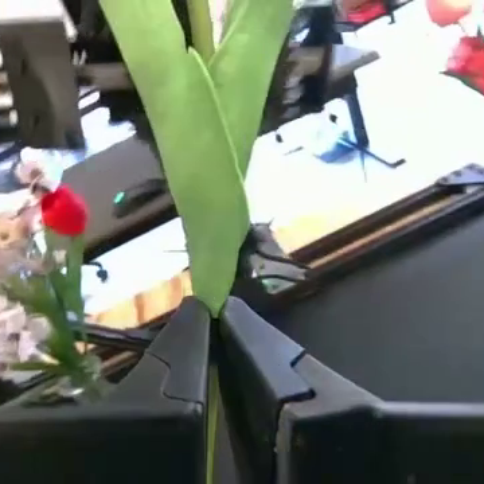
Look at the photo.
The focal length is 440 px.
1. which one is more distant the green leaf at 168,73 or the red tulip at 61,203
the red tulip
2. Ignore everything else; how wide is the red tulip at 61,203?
Something like 4.3 centimetres.
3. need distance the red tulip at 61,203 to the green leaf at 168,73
That's roughly 28.1 centimetres.
